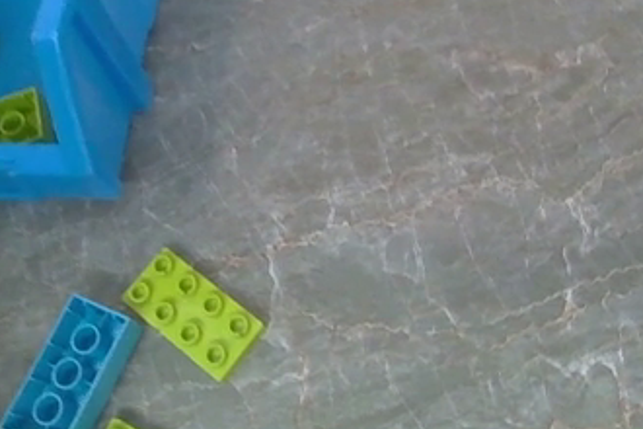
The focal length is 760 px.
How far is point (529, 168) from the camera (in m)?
0.37
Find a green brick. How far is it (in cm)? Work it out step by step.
Position in the image: (193, 312)
Opposite edges: (170, 342), (215, 286)
Apparent size = sqrt((215 - 170)^2 + (342 - 286)^2) = 72 px
Real size ≈ 3.2 cm
Depth = focal length * real size / apparent size = 760 * 3.2 / 72 = 33.8 cm
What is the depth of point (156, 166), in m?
0.40
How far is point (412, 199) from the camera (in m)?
0.37
